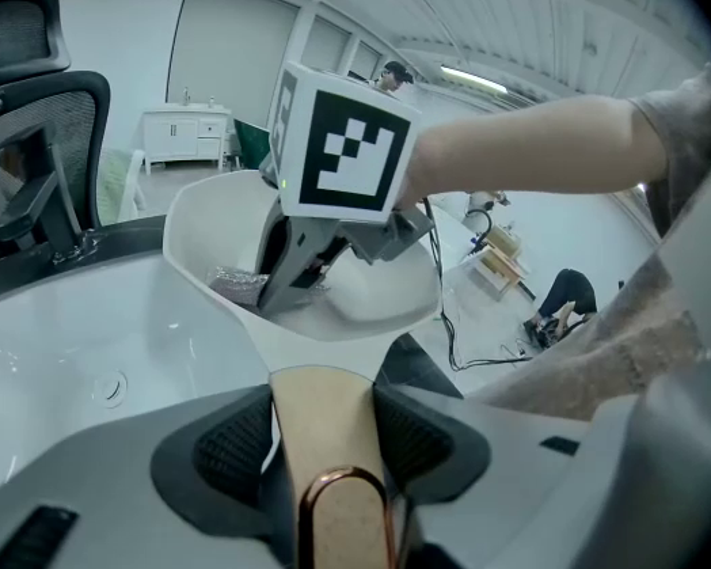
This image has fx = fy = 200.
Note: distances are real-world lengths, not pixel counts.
> I'm wondering how far the spot at 261,122 is from the spot at 324,113. Round it.
374 centimetres
> Compute the depth of the spot at 206,164 in camera coordinates. Round it.
212 centimetres
> Which is further into the scene, the spot at 297,112 or the spot at 315,283?
the spot at 315,283
> Compared with the spot at 470,285, is the spot at 324,113 closer to the camera?
yes
> What's the range from the camera to the spot at 261,122? Round it.
248 centimetres
